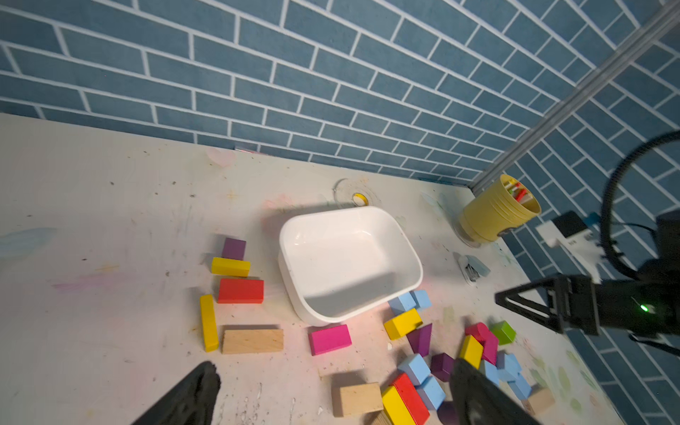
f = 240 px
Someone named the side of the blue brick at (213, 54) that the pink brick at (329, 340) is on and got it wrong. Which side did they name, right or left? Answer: left
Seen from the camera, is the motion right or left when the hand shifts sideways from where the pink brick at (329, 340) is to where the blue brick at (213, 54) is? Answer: left
